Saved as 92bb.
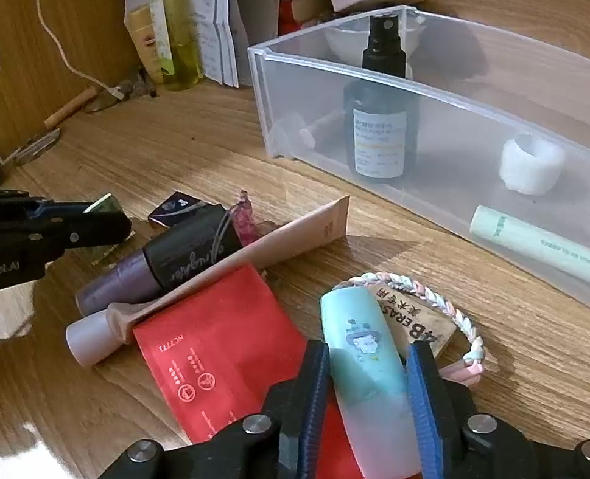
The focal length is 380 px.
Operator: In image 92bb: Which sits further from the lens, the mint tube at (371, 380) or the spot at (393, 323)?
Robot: The spot at (393, 323)
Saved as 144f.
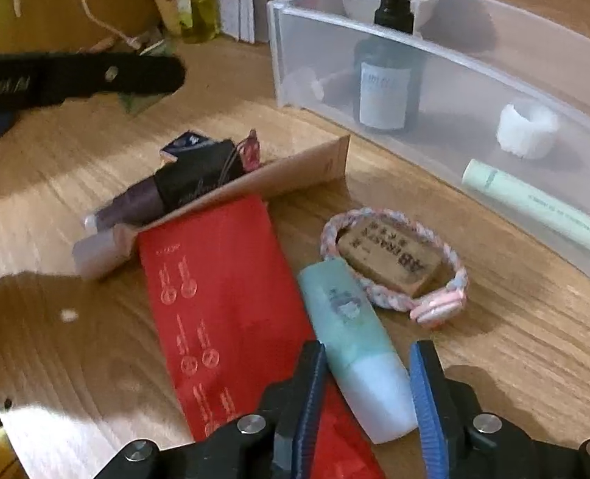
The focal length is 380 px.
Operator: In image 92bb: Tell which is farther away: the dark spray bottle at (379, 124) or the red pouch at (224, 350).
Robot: The dark spray bottle
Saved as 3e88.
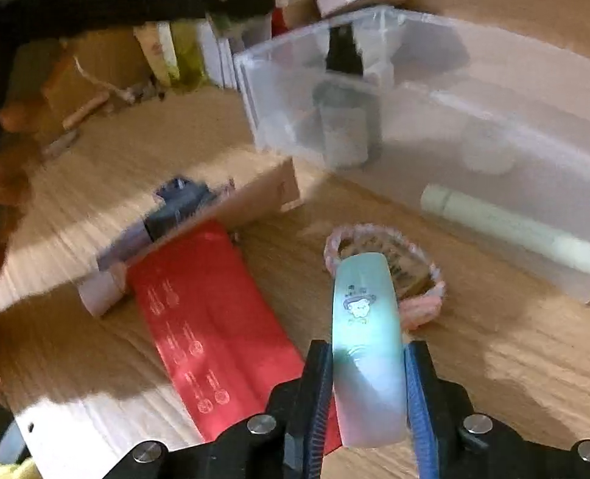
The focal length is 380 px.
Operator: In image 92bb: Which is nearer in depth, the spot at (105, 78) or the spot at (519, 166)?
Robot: The spot at (519, 166)
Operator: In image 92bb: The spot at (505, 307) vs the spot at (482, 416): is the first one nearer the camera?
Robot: No
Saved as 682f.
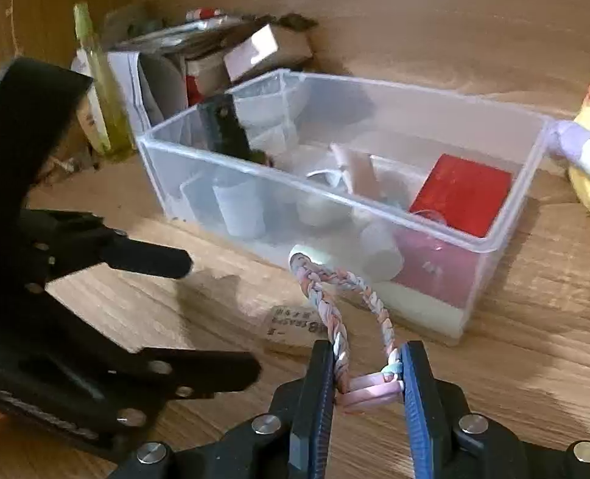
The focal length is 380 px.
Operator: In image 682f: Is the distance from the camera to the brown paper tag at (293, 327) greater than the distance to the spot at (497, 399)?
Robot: Yes
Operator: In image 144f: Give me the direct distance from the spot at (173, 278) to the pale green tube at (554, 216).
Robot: 6.5 in
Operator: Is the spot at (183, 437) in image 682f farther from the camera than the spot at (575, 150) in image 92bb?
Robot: Yes
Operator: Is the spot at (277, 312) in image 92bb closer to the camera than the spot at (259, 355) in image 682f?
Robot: Yes
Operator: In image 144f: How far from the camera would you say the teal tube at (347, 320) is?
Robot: 4.8 in
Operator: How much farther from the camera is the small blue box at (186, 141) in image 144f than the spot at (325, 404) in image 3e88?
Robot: 5.3 in
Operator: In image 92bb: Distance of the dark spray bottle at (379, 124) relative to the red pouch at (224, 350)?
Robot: 4.7 in
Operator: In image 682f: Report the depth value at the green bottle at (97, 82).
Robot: 15.1 in
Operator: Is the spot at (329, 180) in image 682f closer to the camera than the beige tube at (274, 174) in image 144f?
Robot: No
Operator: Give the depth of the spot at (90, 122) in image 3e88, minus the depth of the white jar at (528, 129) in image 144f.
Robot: 12.2 in
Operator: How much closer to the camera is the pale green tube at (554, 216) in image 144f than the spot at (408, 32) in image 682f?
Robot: 7.4 in
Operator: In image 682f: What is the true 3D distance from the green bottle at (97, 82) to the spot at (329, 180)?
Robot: 13.1 in
